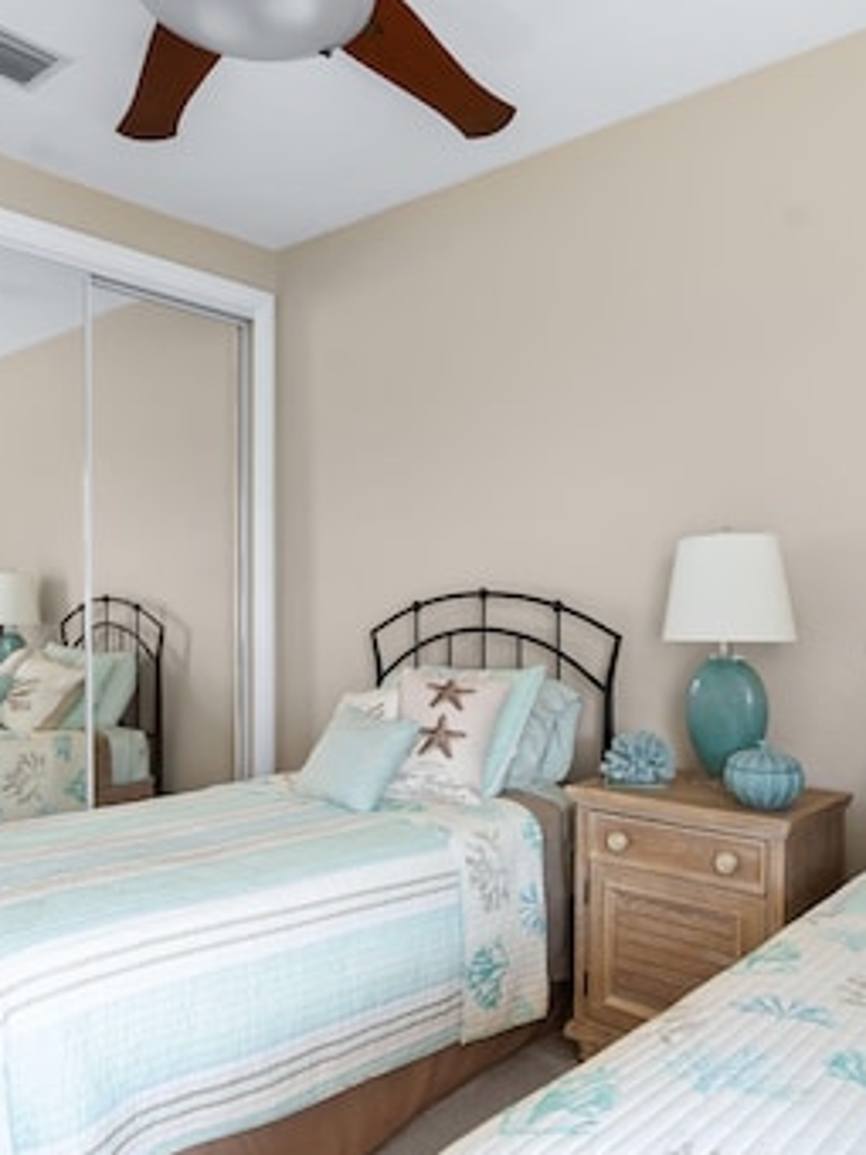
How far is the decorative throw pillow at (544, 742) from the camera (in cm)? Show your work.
Edge pixels: (563, 681), (521, 792)
Real size ≈ 36.3 cm
Apparent size = √((563 - 521)² + (792 - 681)²) = 119 px
Focal length ≈ 990 px
Distance from the camera = focal length × real size / apparent size = 990 × 36.3 / 119 = 302.0 cm
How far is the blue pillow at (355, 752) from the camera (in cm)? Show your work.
Edge pixels: (398, 717), (341, 808)
Real size ≈ 30.6 cm
Apparent size = √((398 - 341)² + (808 - 717)²) = 107 px
Distance from the camera = focal length × real size / apparent size = 990 × 30.6 / 107 = 283.1 cm
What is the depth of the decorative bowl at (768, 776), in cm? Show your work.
Edge pixels: (720, 776), (806, 776)
Real size ≈ 20.2 cm
Apparent size = 806 - 720 = 86 px
Distance from the camera = focal length × real size / apparent size = 990 × 20.2 / 86 = 232.5 cm
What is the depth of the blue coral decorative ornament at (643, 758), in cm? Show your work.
Edge pixels: (601, 759), (676, 759)
Real size ≈ 19.9 cm
Apparent size = 676 - 601 = 75 px
Distance from the camera = focal length × real size / apparent size = 990 × 19.9 / 75 = 262.7 cm
